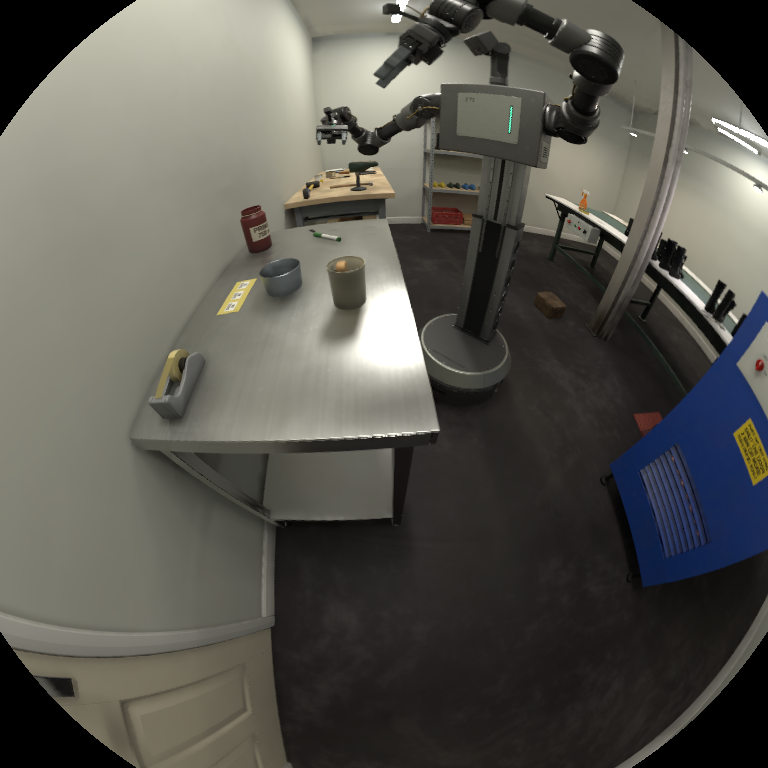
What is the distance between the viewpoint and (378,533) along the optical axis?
3.439 feet

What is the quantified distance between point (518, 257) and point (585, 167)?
2.341 m

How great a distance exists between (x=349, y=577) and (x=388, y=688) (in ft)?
1.774

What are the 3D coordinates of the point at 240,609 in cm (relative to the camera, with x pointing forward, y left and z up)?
(61.0, 47.9, -75.2)

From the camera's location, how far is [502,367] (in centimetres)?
130.4

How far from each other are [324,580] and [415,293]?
204.8 centimetres

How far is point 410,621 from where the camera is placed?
798mm

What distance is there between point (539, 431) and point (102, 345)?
1739 mm

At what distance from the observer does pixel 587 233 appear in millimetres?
1728

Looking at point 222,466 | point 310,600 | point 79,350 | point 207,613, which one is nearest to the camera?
point 79,350

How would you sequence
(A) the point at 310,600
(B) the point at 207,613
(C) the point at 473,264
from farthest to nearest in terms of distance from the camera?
(C) the point at 473,264, (A) the point at 310,600, (B) the point at 207,613

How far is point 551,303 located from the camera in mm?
1904

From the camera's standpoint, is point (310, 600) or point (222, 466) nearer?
point (222, 466)

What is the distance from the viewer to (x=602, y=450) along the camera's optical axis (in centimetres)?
121.1

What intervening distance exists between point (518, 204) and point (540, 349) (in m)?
1.168

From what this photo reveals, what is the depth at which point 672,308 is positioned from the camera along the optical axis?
2248 mm

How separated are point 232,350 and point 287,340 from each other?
0.417 feet

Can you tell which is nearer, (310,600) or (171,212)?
(171,212)

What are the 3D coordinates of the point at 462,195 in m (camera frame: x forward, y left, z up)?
(3.049, -1.074, 2.579)

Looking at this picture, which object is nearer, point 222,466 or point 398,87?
point 222,466

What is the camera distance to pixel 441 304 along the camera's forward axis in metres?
2.055

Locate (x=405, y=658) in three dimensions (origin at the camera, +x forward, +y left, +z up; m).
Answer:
(0.689, -0.084, -1.070)

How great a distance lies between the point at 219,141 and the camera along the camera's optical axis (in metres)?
0.585
